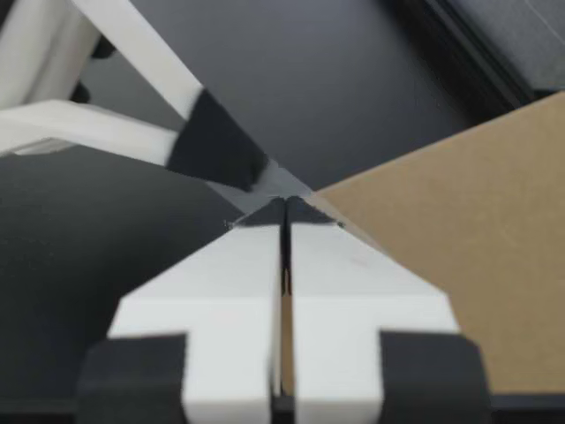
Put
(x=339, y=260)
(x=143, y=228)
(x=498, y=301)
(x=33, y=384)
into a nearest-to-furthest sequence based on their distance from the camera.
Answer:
(x=339, y=260)
(x=498, y=301)
(x=33, y=384)
(x=143, y=228)

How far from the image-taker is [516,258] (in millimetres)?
175

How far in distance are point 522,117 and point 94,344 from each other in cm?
21.5

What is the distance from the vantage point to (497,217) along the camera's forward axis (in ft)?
0.595

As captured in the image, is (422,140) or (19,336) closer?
(19,336)

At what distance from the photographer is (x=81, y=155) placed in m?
0.328

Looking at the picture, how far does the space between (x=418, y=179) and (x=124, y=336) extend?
0.464 feet

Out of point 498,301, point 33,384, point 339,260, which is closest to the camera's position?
point 339,260

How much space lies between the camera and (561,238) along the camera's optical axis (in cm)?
17.8

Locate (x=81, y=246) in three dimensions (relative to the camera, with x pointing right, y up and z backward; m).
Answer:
(-0.105, -0.014, -0.299)

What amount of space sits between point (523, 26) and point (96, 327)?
0.961ft

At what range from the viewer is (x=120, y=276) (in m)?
0.293

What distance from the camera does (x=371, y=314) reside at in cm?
6.4

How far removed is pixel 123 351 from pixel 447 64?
1.161 ft

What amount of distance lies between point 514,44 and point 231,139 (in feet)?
0.830

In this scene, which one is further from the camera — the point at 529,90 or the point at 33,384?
the point at 529,90

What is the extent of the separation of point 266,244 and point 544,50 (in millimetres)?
298

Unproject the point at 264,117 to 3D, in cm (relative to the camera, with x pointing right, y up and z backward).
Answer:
(-1.0, 6.4, -34.8)

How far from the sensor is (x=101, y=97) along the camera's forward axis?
1.148ft

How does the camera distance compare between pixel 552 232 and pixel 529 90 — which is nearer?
pixel 552 232

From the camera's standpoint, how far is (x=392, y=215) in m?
0.180

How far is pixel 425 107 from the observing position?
36.1cm

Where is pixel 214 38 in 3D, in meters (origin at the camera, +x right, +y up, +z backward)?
(-0.043, 0.122, -0.376)
